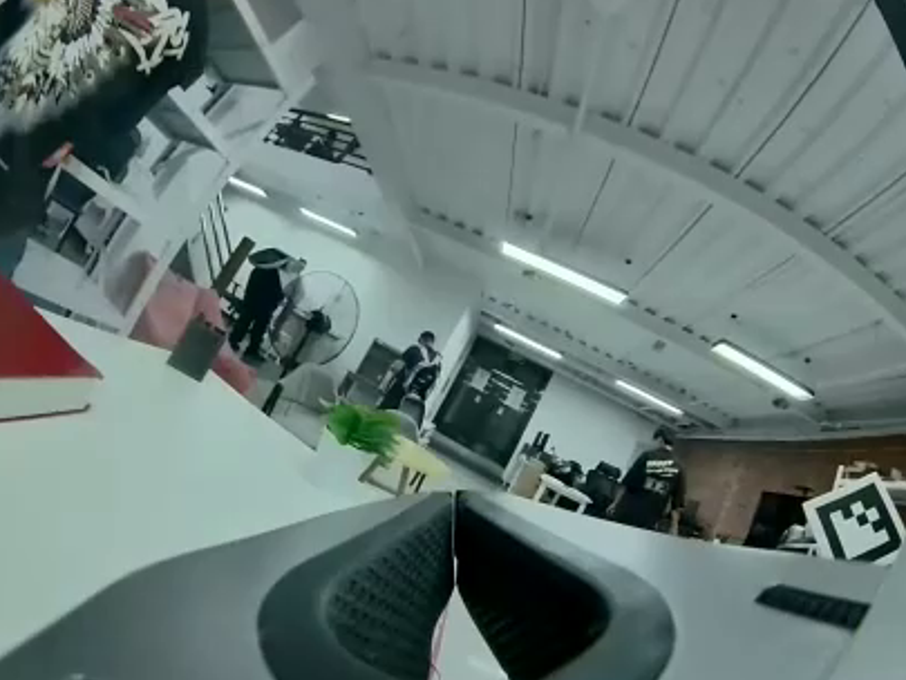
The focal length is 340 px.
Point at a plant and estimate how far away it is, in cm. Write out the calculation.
Location: (372, 430)
Edges: (329, 412), (398, 441)
Apparent size = √((398 − 329)² + (441 − 412)²) = 75 px
Physical size ≈ 12.7 cm
Depth = focal length × physical size / apparent size = 340 × 12.7 / 75 = 57.6 cm
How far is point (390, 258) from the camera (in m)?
4.82
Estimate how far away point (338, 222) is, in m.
4.79
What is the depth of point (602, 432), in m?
4.49
